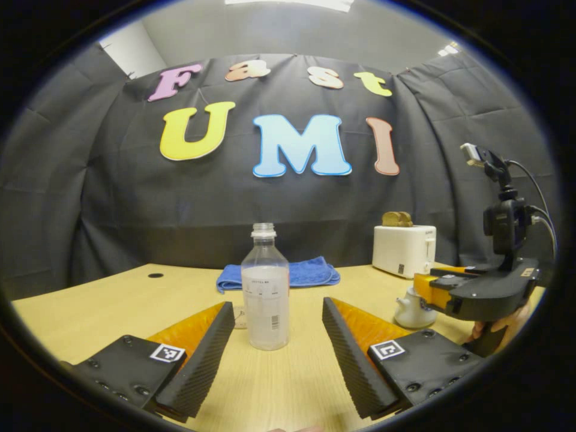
Prompt: What distance separates the teapot near x=410, y=310 from the camera?
(a) 229 mm
(b) 112 mm
(c) 469 mm
Response: a

Prompt: Find which of the spot at pixel x=320, y=86 and the spot at pixel x=317, y=330 lies farther from the camera.
(a) the spot at pixel x=317, y=330
(b) the spot at pixel x=320, y=86
Response: b

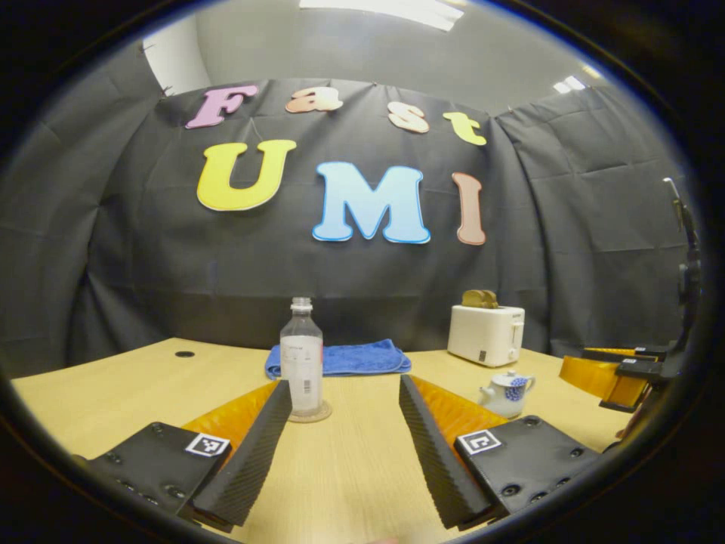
Prompt: What distance separates the bottle near x=301, y=357 from the camera?
(a) 317 mm
(b) 152 mm
Response: a

Prompt: Find which of the teapot near x=504, y=391 and the spot at pixel x=211, y=289 lies farther from the camera.
(a) the teapot near x=504, y=391
(b) the spot at pixel x=211, y=289
Response: b

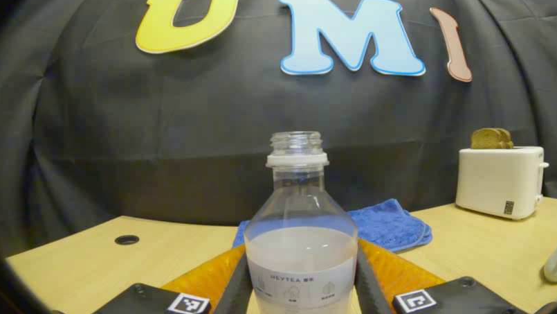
Prompt: What distance separates the spot at pixel x=142, y=240 from the camera?
(a) 583 mm
(b) 384 mm
Response: b

Prompt: Find which of the spot at pixel x=360, y=143 and the spot at pixel x=135, y=261 lies farther from the camera.
(a) the spot at pixel x=135, y=261
(b) the spot at pixel x=360, y=143
Response: b

